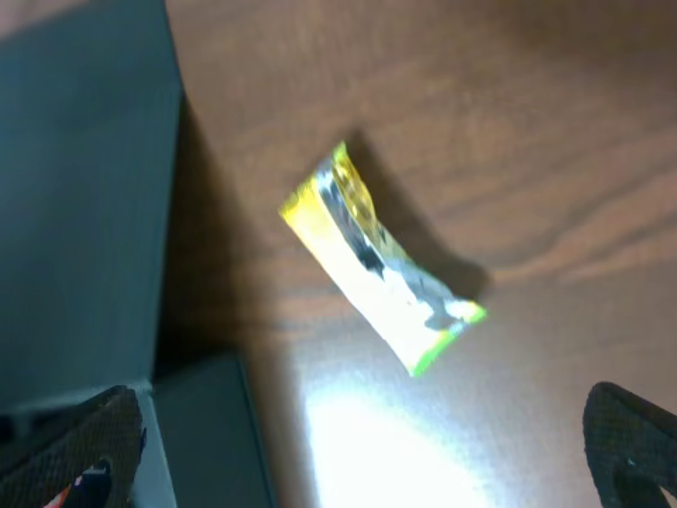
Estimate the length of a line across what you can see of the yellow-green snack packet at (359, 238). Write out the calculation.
True size ≈ 11.2 cm
Opposite edges: (307, 178), (448, 343)
Size in pixels = √((448 − 307)² + (343 − 178)²) = 217 px
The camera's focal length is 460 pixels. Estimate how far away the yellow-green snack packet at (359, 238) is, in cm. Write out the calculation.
Depth = focal length × true size / size in pixels = 460 × 11.2 / 217 = 23.7 cm
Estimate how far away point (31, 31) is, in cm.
30.9
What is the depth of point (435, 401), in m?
0.256
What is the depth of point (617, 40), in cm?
22.3
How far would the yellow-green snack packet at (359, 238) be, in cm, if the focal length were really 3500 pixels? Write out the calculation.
Depth = focal length × true size / size in pixels = 3500 × 11.2 / 217 = 180.6 cm
